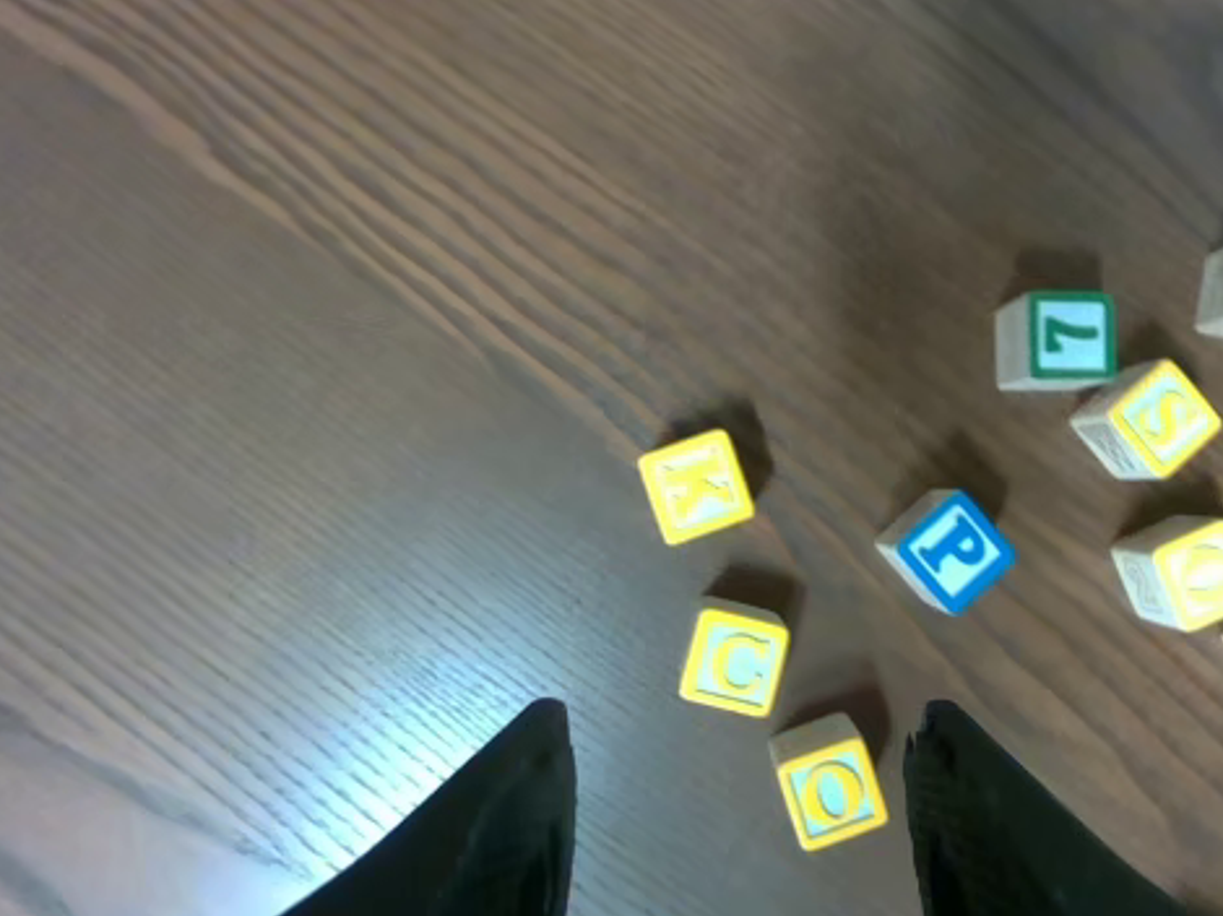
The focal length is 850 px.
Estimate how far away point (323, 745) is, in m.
0.291
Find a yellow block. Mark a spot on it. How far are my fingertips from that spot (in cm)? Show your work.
Where the fingertips would meet: at (725, 750), depth ≈ 9.5 cm
Yellow block: at (690, 472), depth ≈ 27.1 cm
Ahead = object depth - fingertip depth = 27.1 - 9.5 = 17.6 cm
Right of the fingertips ≈ -1.3 cm
Down from the fingertips ≈ -2.7 cm
Total distance = √(ahead² + right² + down²) = √(17.6² + (-1.3)² + (-2.7)²) = 17.9 cm
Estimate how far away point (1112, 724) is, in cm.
30.6
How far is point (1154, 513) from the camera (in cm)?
31.0
